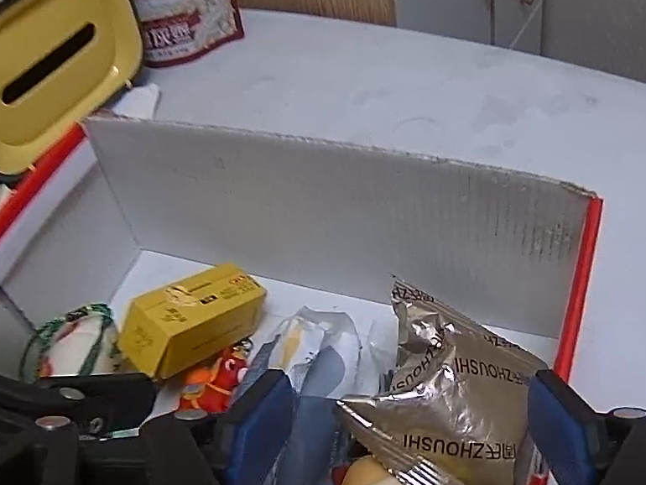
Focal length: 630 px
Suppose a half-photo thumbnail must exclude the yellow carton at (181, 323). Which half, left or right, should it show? Right.
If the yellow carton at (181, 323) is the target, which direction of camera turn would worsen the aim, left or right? Right.
